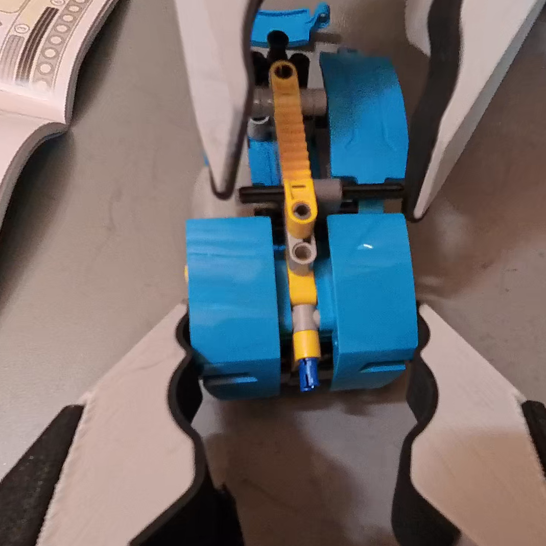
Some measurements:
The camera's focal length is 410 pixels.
I'd like the distance from the camera to the grey desk @ (96, 255).
A: 0.321 m B: 0.101 m C: 0.180 m

C

Which is farther away in this picture, point (506, 270) or point (434, 177)?
A: point (506, 270) B: point (434, 177)

A

Estimate the camera's range to the small blue brick model @ (300, 276).
A: 0.211 m B: 0.122 m

B

